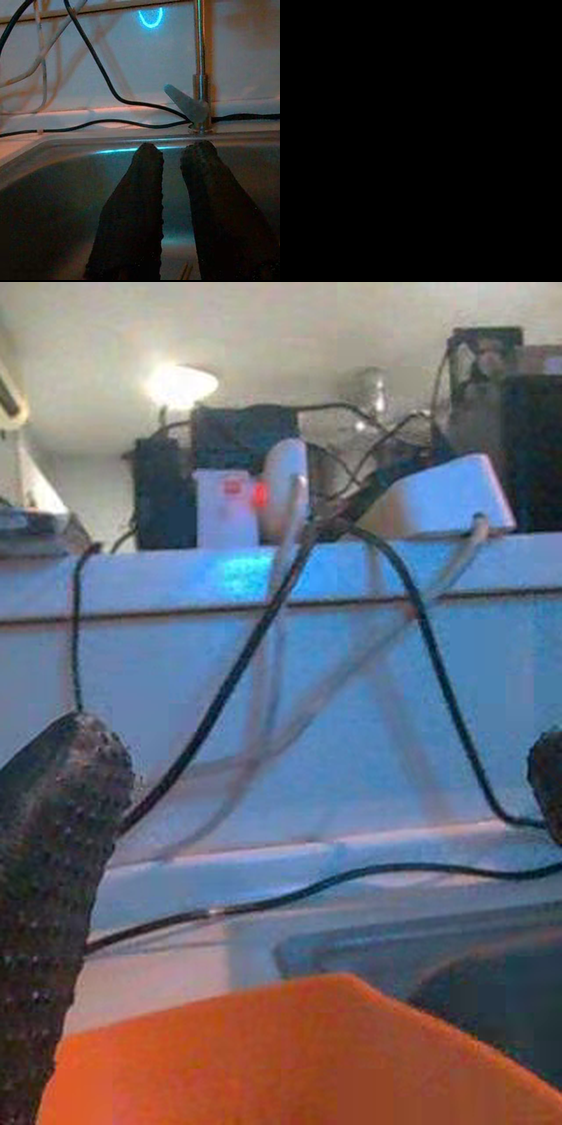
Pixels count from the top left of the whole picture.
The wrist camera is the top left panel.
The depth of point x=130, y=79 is 40.5 cm.
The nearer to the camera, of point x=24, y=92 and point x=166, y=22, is point x=166, y=22.
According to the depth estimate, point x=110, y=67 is 40.5 cm from the camera.
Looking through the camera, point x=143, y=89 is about 40.7 cm away.
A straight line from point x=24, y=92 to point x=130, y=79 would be 20.7 cm long.
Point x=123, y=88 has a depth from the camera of 41.6 cm.
